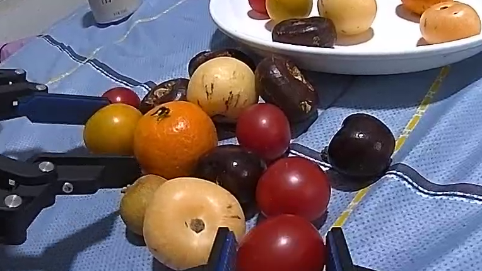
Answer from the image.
> Is the red tomato located at <280, 259>'s pixel column index in the image lower than the dark fruit located at <361, 151>'s?
yes
> Assuming identical actual sizes, which would cover fewer pixels: the red tomato located at <280, 259> or the dark fruit located at <361, 151>?
the dark fruit
> In which direction, rightward or leftward from the camera, would a sideways sweep of the red tomato located at <280, 259> bring it into contact with the dark fruit located at <361, 151>?
rightward
> In a depth map from this camera where larger values mean farther, would the dark fruit located at <361, 151> have a smaller value than the red tomato located at <280, 259>?
no
